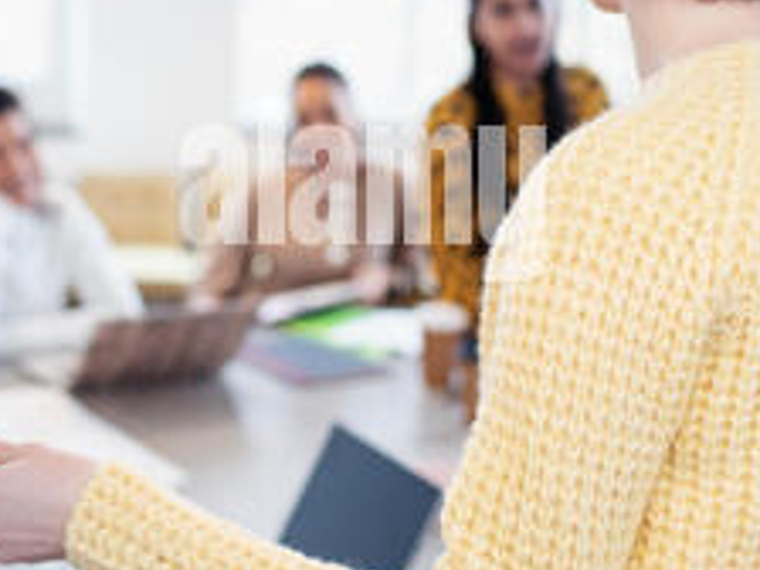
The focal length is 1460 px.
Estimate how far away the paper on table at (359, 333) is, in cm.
281.1
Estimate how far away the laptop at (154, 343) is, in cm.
239.6
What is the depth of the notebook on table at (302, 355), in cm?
259.5
